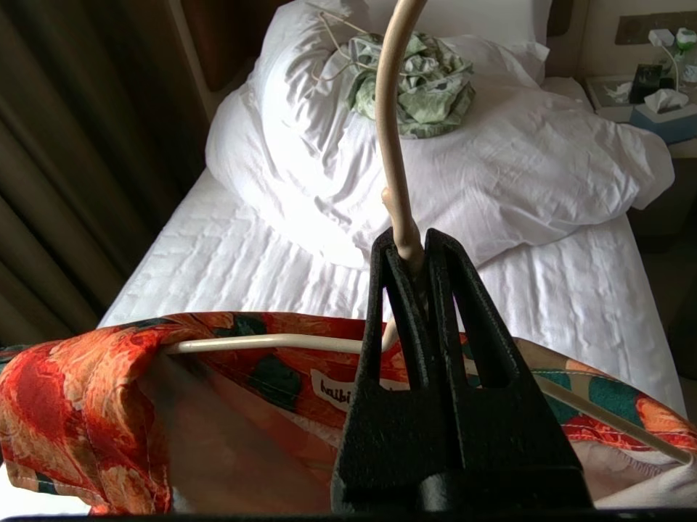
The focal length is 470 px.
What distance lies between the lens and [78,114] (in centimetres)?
178.8

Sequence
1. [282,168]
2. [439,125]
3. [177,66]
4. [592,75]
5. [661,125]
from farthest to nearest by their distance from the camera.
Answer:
[177,66] > [592,75] > [661,125] > [282,168] > [439,125]

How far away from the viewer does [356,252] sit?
1000 mm

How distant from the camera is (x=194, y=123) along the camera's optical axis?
2.07 m

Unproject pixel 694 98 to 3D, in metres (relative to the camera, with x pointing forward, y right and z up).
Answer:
(1.427, 1.130, 0.531)

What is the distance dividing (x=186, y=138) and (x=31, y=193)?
0.75 metres

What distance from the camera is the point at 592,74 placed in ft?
5.06

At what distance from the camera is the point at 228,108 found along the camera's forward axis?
127.8 centimetres

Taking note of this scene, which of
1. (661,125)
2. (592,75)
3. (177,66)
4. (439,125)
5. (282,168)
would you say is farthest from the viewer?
(177,66)

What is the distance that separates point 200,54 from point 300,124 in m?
0.67

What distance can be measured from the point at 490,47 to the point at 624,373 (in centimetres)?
87.8

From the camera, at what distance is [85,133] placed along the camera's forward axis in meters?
1.81

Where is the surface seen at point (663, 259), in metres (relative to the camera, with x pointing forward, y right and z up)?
(1.590, 1.135, 0.007)

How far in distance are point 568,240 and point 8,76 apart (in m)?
1.72

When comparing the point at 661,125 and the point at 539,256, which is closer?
the point at 539,256

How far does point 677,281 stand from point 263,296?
1393mm

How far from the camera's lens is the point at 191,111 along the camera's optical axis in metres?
2.03

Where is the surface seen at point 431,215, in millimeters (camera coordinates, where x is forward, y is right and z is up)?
(935, 169, 92)

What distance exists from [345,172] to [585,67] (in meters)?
1.10

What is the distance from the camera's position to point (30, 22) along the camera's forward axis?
1599 mm

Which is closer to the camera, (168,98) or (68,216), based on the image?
(68,216)

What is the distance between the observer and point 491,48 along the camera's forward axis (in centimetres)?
119.8
